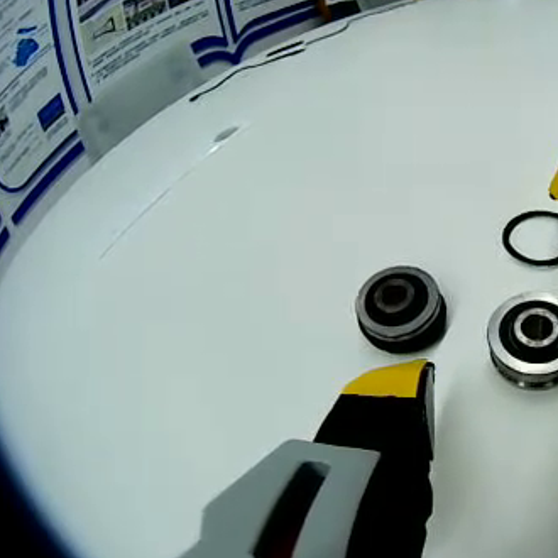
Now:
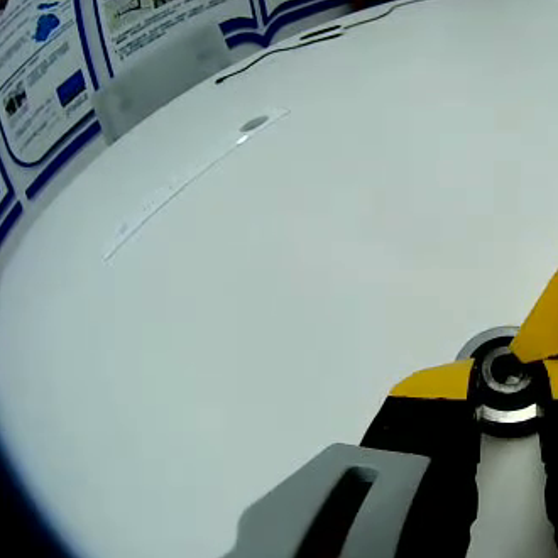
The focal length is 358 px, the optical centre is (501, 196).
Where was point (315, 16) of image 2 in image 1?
[282, 32]
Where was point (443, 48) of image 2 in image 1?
[393, 57]
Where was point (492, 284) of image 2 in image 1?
[403, 242]
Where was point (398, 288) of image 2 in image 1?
[331, 249]
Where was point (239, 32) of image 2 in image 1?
[210, 51]
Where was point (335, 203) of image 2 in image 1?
[289, 192]
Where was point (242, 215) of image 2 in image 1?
[215, 208]
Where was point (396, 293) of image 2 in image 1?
[329, 253]
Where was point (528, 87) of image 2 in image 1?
[460, 86]
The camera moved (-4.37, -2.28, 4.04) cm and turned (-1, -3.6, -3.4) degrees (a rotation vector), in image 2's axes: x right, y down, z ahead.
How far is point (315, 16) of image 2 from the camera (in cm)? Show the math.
Match in image 1: (282, 32)
Lens distortion: too large to triangulate
Estimated depth: about 196.4 cm
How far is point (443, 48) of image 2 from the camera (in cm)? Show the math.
Match in image 1: (393, 57)
Lens distortion: too large to triangulate
Estimated depth: about 51.2 cm
